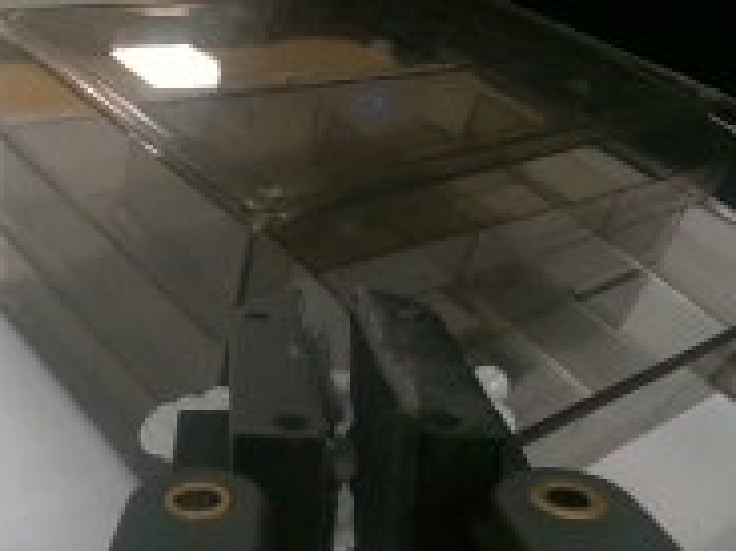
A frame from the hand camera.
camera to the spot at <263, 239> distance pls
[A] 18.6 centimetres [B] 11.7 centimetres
A

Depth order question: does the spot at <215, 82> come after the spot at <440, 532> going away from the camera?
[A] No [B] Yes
B

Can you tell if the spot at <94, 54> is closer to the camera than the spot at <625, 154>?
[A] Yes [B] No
A

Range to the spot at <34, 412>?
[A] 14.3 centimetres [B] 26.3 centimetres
B

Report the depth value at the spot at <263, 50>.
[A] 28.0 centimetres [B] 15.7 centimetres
A

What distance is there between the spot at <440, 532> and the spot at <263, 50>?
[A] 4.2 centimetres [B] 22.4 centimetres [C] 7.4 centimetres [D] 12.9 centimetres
B

